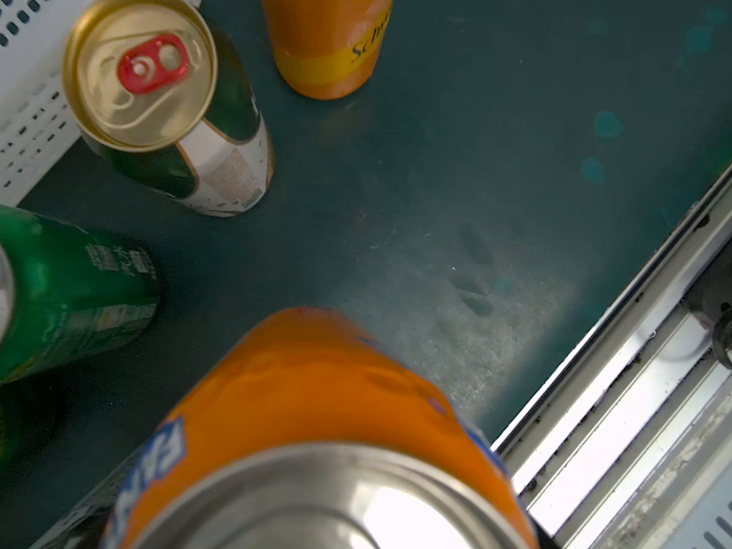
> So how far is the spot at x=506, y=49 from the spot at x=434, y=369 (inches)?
7.6 inches
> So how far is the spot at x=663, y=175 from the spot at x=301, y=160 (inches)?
8.9 inches
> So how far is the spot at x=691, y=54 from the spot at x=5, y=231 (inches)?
14.9 inches
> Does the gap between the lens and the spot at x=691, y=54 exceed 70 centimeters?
no
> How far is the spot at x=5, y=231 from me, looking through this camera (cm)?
12.4 centimeters
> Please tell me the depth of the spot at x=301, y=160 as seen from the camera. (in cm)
24.3 centimeters
